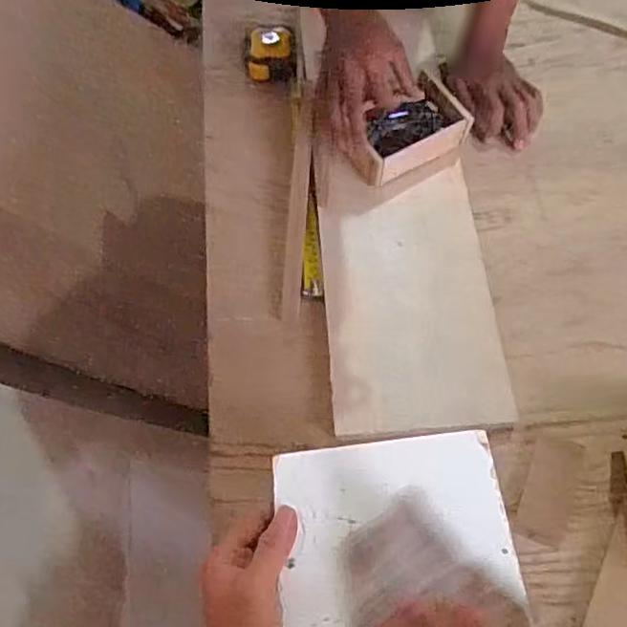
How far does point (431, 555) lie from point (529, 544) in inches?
10.53

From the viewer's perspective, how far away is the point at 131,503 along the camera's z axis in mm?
1144

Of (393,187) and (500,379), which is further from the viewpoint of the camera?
(393,187)

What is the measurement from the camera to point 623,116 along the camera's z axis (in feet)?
2.952

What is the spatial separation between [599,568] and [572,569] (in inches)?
1.01

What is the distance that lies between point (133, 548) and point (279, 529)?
2.627 ft

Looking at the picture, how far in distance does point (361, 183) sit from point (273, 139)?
13.9 cm

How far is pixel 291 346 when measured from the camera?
73.9cm

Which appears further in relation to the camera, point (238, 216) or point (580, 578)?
point (238, 216)

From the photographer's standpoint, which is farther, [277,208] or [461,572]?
[277,208]

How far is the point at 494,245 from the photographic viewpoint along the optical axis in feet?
2.581

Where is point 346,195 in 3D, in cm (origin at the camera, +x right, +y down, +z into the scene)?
(4.1, -14.8, 81.0)

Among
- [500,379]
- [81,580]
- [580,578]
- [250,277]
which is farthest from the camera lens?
[81,580]

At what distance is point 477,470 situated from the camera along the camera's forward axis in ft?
1.441

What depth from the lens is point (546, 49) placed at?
0.952 meters

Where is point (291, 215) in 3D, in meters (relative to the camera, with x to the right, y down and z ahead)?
(-0.028, -0.122, 0.802)

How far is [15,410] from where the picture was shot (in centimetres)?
100.9

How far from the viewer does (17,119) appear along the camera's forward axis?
4.679 feet

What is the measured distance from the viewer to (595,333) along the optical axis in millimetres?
739

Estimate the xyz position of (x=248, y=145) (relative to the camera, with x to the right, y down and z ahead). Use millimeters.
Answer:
(-87, -225, 865)

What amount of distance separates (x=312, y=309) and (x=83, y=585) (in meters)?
0.636

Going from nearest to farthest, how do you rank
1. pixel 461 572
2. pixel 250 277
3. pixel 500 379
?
pixel 461 572 < pixel 500 379 < pixel 250 277

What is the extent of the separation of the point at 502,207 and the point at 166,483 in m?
0.789
